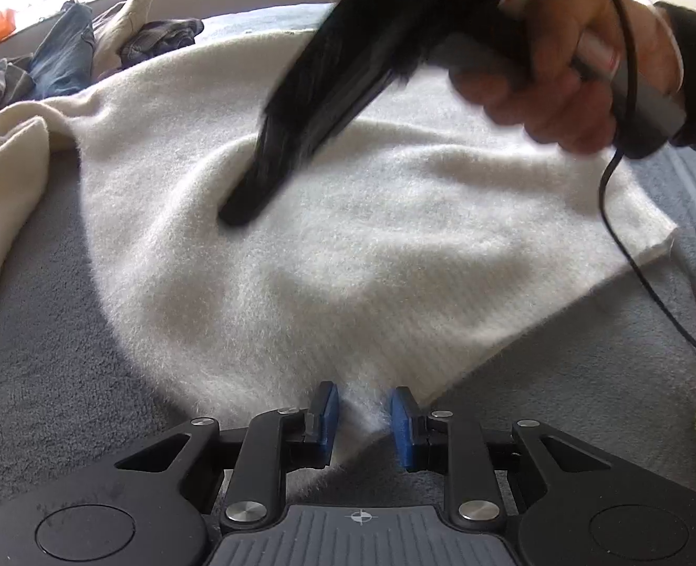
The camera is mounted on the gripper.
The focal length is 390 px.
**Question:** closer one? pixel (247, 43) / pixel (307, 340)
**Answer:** pixel (307, 340)

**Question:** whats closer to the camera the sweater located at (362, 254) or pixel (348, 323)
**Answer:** pixel (348, 323)

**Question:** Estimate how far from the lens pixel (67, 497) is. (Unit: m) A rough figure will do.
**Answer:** approximately 0.05 m

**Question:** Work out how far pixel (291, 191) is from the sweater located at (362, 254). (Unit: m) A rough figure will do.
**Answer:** approximately 0.07 m

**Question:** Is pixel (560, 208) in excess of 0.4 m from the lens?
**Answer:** no

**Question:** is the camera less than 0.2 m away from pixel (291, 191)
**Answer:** no

